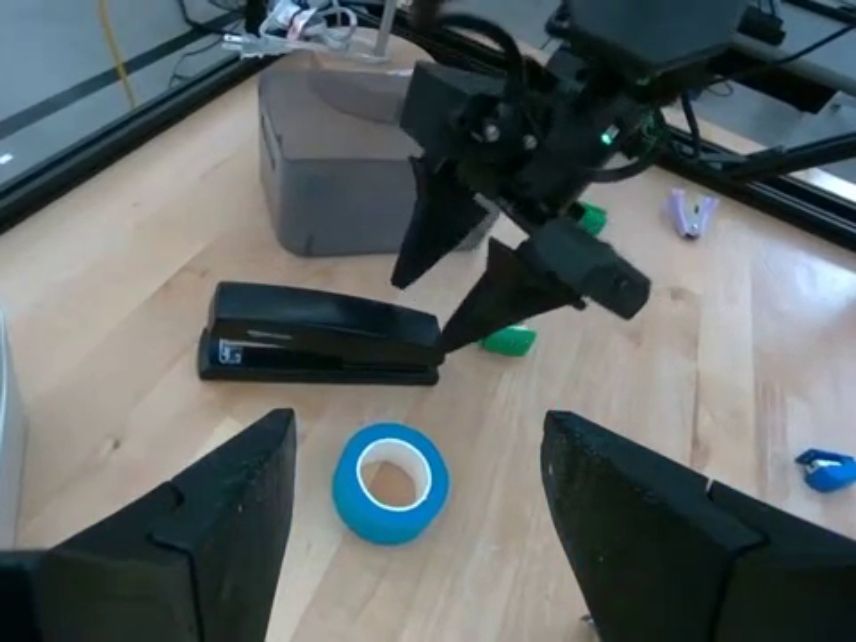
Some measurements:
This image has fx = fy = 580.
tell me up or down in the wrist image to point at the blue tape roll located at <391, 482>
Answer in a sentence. In the camera picture, the jaws need to travel toward the blue tape roll located at <391, 482> by going down.
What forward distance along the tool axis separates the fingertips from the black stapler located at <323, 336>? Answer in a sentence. Projected onto the approach axis, the distance from the fingertips to the black stapler located at <323, 336> comes to 225 mm.
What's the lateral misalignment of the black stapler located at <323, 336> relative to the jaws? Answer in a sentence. I need to move sideways to line up with the black stapler located at <323, 336>, and the move is 33 mm left.
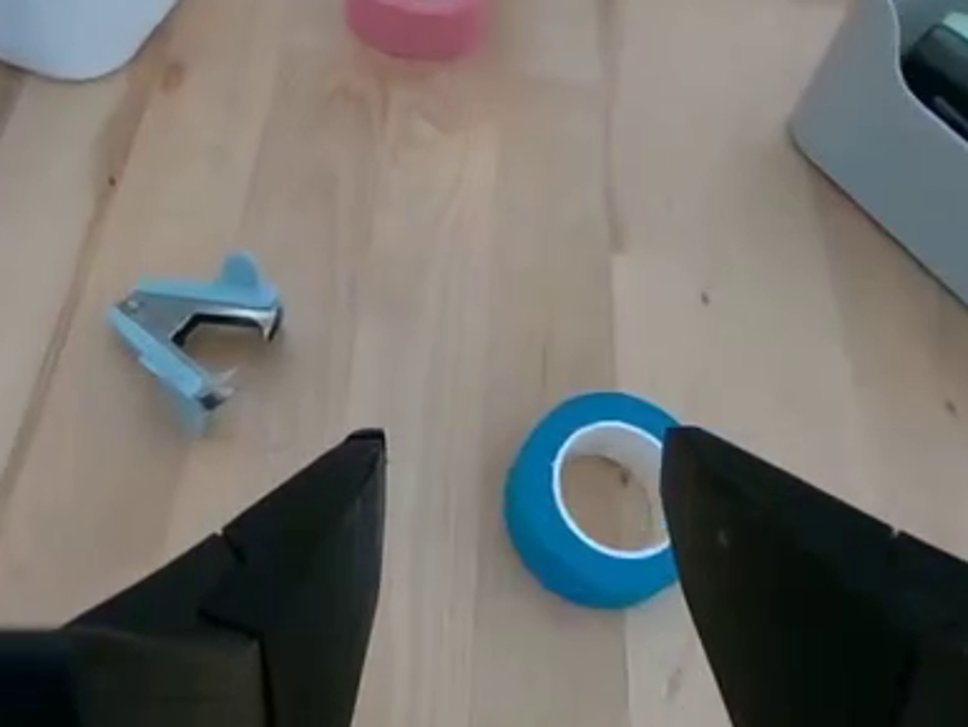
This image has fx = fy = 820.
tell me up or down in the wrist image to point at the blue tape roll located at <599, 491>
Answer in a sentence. In the camera picture, the jaws need to travel toward the blue tape roll located at <599, 491> by going down.
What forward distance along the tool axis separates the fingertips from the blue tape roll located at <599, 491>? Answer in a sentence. Projected onto the approach axis, the distance from the fingertips to the blue tape roll located at <599, 491> comes to 136 mm.
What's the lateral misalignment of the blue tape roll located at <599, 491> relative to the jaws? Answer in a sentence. I need to move sideways to line up with the blue tape roll located at <599, 491>, and the move is 41 mm right.
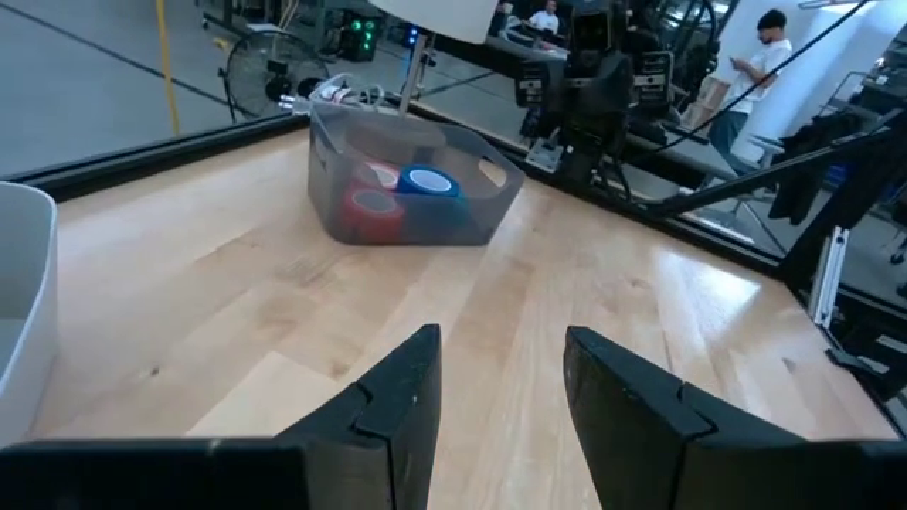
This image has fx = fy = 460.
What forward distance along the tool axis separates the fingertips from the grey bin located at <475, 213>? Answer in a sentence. Projected onto the approach axis, the distance from the fingertips to the grey bin located at <475, 213> comes to 348 mm.
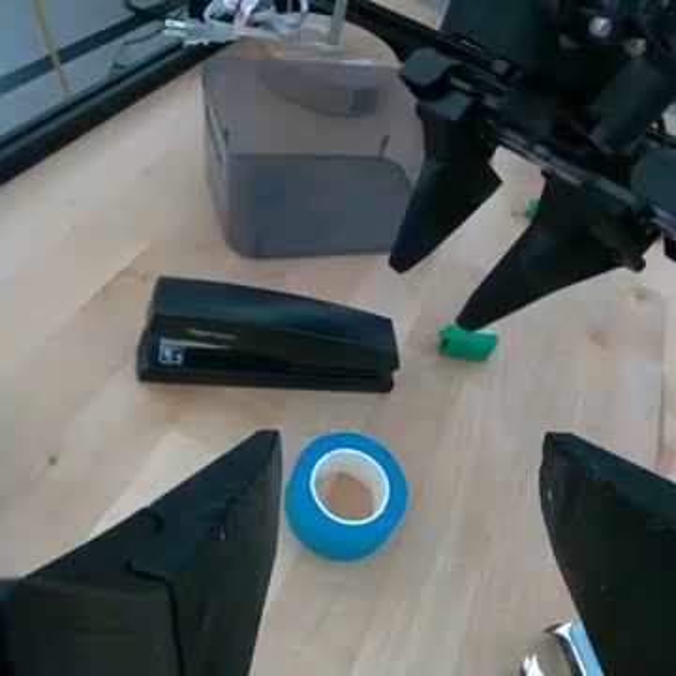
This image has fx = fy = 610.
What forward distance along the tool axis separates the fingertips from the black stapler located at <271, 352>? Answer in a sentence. Projected onto the approach axis, the distance from the fingertips to the black stapler located at <271, 352> comes to 230 mm.
